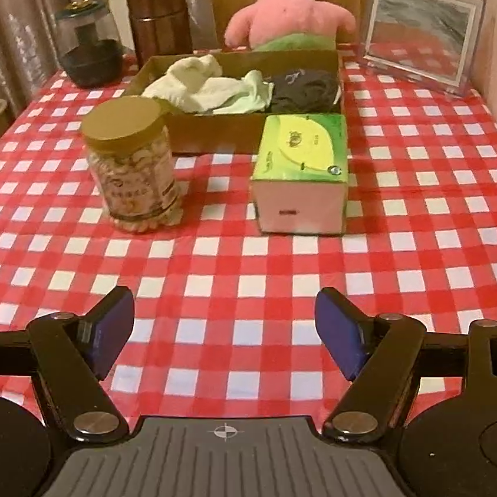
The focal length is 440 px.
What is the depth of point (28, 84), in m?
2.013
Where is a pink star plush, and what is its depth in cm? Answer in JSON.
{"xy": [283, 9], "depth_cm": 70.4}
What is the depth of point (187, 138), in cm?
60.8
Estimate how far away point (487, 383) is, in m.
0.061
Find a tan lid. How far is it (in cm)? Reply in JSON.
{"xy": [122, 124], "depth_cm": 46.1}
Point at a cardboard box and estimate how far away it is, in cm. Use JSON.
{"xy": [299, 177], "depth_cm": 43.2}
